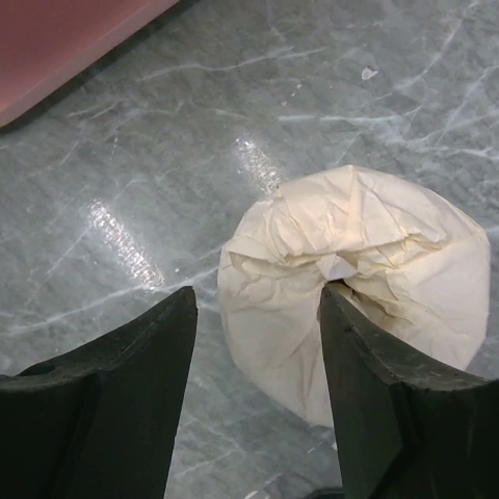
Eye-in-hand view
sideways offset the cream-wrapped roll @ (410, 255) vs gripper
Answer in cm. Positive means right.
+6.0

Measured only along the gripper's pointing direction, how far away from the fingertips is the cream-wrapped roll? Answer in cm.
1.9

